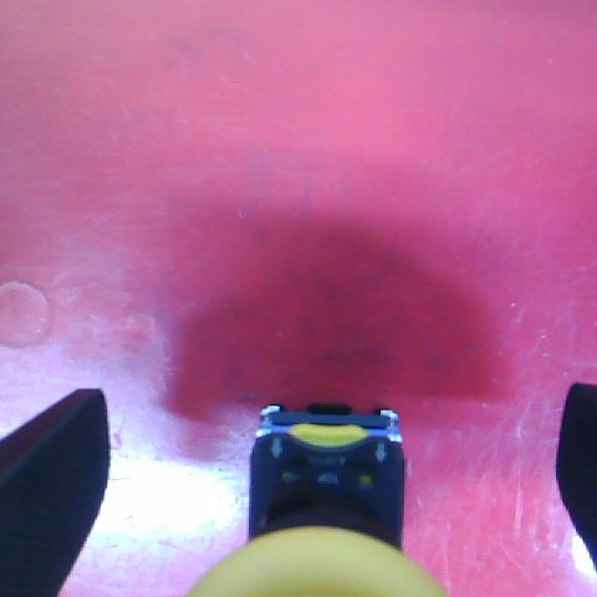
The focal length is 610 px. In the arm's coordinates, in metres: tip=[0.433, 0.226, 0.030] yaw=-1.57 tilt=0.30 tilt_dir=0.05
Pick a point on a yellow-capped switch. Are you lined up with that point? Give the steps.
Yellow-capped switch: at (326, 479)
Going straight down, the gripper lands at: (335, 431)
Gap right in the picture ≈ -0.001 m
Gap up in the picture ≈ -0.006 m
Picture right, in the arm's axes = (cos(yaw), sin(yaw)) = (cos(-1.57), sin(-1.57)) = (0.001, -1.000)
Picture up, in the arm's axes = (-sin(yaw), cos(yaw)) = (1.000, 0.001)
Move = gap right * picture right + gap up * picture up = -0.001 * (0.001, -1.000) + (-0.006) * (1.000, 0.001) = (-0.006, 0.001) m
Goal = tip + move = (0.433, 0.226) + (-0.006, 0.001) = (0.427, 0.227) m
Distance to move = sqrt((-0.006)^2 + 0.001^2) = 0.006 m
Lined up (within 0.02 m)? 0.006 < 0.02, so yes
